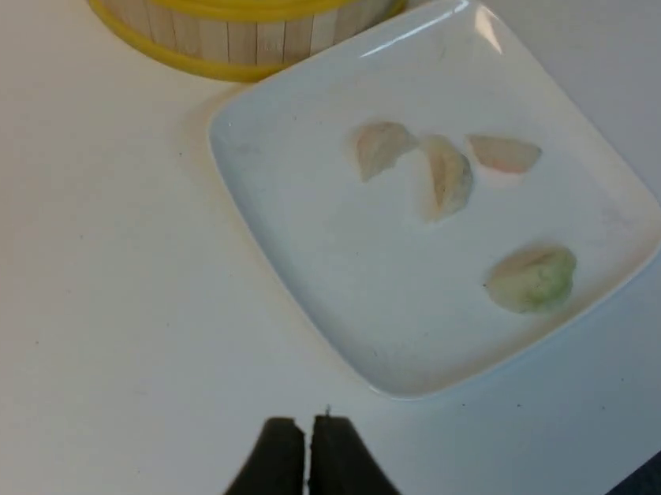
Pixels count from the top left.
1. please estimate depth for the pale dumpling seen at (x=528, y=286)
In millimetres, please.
About 427 millimetres.
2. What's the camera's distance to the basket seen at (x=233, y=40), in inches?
The depth is 17.8 inches.
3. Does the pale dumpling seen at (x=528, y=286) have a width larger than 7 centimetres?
No.
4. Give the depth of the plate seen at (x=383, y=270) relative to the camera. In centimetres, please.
About 44.2 centimetres.
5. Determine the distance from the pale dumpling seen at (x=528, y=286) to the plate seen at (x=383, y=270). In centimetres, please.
The distance is about 8.6 centimetres.
